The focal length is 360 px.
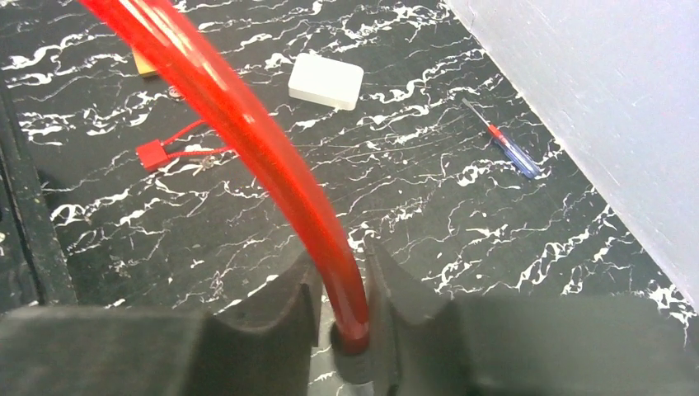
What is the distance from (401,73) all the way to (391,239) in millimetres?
287

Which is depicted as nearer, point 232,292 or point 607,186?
point 232,292

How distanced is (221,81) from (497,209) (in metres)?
0.50

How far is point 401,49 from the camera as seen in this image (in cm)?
60.8

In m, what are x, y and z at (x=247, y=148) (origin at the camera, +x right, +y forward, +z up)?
(-0.025, 0.087, 0.013)

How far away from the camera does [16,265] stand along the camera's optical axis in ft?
1.35

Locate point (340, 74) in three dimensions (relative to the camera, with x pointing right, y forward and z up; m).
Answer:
(-0.014, 0.541, 0.192)

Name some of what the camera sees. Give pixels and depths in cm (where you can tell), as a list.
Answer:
- cable [248, 124]
- wall [610, 99]: 49.2 cm

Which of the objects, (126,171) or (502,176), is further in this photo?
(502,176)

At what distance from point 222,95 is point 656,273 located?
2.160 ft

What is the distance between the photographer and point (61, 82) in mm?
500

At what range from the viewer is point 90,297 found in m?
0.41

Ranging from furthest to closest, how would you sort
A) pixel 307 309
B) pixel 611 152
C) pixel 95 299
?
pixel 611 152 → pixel 95 299 → pixel 307 309

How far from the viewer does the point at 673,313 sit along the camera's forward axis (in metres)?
0.49

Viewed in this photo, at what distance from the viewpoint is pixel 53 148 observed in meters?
0.46

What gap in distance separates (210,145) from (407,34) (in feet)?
1.27

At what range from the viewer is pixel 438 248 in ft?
1.59

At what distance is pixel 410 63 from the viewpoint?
0.60 meters
